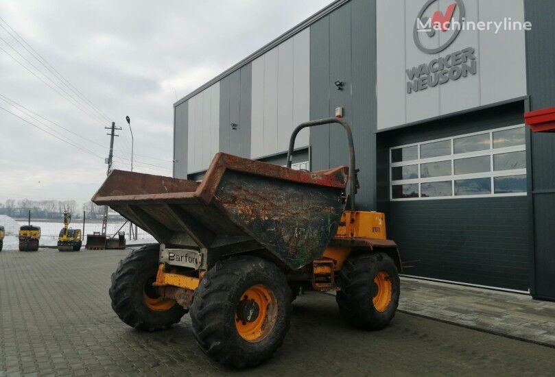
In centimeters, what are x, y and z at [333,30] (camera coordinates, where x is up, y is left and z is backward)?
(484, -170, -1238)

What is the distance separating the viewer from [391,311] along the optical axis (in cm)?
578

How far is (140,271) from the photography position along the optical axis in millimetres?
5277

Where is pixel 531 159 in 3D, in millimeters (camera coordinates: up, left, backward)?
(563, -4901, -7816)

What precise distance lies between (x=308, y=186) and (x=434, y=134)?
6.29 metres

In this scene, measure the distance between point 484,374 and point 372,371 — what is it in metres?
1.12

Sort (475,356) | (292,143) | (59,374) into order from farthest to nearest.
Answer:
(292,143) > (475,356) > (59,374)

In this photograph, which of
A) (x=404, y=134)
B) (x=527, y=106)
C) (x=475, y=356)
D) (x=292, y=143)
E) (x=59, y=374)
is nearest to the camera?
(x=59, y=374)

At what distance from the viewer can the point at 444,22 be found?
9.35m

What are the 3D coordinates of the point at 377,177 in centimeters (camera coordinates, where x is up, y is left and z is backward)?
(28, -266, -1073)

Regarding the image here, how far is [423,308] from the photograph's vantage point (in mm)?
6969

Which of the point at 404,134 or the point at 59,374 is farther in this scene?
the point at 404,134

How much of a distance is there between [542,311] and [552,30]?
5.15 m

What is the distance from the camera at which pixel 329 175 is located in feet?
17.2

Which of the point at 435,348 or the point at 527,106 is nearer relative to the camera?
the point at 435,348

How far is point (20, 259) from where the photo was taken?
51.5 feet

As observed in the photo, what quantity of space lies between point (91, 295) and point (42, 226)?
988 inches

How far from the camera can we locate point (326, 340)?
5.13 m

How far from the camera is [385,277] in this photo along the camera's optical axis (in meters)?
5.94

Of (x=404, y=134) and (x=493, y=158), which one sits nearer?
(x=493, y=158)

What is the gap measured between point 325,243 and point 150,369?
243 centimetres

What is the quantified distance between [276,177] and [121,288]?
2.51m

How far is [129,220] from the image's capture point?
5.52m
